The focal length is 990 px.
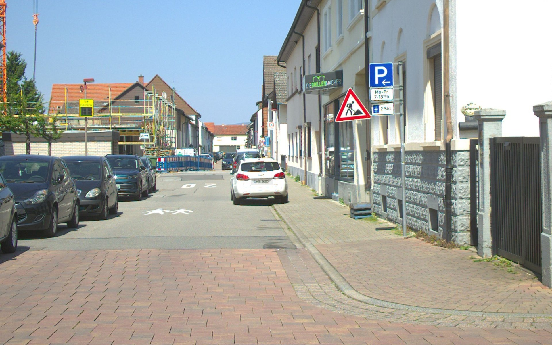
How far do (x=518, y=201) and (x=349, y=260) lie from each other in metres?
3.17

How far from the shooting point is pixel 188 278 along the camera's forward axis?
12.7 metres

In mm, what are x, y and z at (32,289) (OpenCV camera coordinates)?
(-2869, 1419, 11700)

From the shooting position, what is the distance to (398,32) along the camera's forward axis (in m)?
20.1

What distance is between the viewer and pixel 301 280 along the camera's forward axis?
41.3 ft

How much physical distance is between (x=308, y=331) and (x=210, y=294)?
108 inches

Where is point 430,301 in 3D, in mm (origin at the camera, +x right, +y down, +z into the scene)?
(1569, 1320, 9882)

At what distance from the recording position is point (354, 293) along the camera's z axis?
35.2 feet

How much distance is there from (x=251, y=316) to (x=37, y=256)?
24.0 feet

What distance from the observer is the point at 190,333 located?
847cm

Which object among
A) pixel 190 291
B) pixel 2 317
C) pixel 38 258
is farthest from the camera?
pixel 38 258

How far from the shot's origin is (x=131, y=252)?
53.1 ft

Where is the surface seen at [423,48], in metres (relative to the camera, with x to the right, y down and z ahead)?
(2.63, -2.11, 17.40)

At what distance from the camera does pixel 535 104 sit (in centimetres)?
1418

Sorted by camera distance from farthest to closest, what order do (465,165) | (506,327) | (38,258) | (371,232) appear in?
(371,232), (38,258), (465,165), (506,327)

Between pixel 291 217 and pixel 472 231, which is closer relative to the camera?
pixel 472 231

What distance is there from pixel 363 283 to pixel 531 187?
2252mm

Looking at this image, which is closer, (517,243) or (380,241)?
(517,243)

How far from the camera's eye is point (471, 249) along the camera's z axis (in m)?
14.1

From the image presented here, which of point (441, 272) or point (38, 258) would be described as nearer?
point (441, 272)

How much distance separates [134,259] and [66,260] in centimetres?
102

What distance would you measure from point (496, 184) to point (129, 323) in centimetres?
577

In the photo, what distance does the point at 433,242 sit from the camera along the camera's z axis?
16.0 metres
